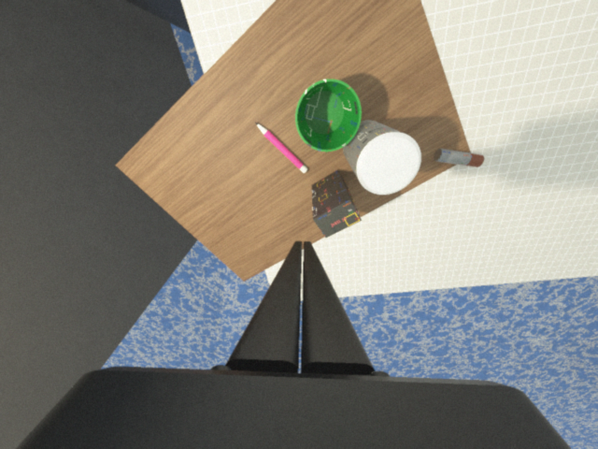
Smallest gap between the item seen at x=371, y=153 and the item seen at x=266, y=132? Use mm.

59 mm.

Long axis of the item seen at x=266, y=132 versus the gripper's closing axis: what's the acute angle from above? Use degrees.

43°.

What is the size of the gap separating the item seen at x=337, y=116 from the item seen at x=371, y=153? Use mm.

4 mm.

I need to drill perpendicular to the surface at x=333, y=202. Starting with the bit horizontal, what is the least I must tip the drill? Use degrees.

0°.

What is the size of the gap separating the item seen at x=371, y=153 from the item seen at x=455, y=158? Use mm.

76 mm.

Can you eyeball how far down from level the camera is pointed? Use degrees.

60°.

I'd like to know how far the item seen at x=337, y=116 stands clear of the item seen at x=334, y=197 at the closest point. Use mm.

47 mm.

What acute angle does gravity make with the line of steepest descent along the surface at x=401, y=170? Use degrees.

90°.

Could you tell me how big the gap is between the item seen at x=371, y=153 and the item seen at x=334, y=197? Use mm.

20 mm.

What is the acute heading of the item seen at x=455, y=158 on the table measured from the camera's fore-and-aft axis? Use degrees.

86°.

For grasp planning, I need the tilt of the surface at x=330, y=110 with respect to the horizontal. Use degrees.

0°.

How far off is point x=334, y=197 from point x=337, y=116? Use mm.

123 mm.

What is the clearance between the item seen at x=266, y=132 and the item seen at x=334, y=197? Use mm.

25 mm.

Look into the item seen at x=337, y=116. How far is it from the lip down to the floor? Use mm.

68 mm.

